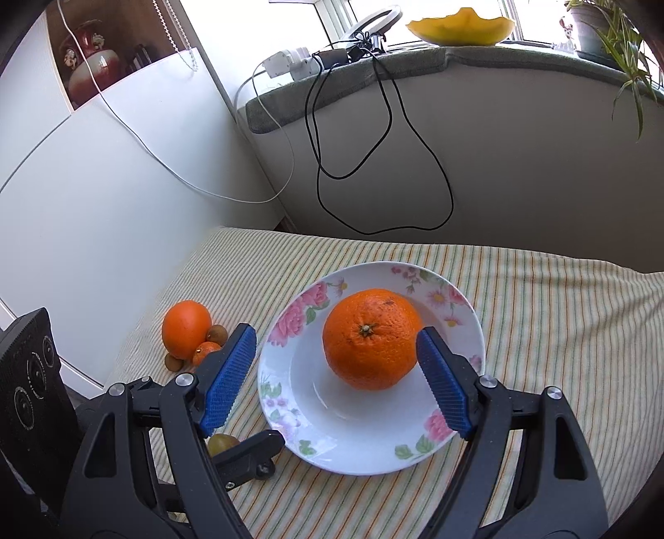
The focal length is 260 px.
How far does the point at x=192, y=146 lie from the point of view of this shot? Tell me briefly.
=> The estimated depth of the point at x=192, y=146 from the camera is 42.7 cm.
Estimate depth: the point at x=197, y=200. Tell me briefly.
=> The point at x=197, y=200 has a depth from the camera of 46.2 cm.
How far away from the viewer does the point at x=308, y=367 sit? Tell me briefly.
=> The point at x=308, y=367 sits 20.8 cm from the camera.
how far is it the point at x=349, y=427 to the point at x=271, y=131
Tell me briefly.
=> From the point at x=349, y=427 to the point at x=271, y=131 it is 52.6 cm.
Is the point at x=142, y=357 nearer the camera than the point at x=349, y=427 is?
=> No.
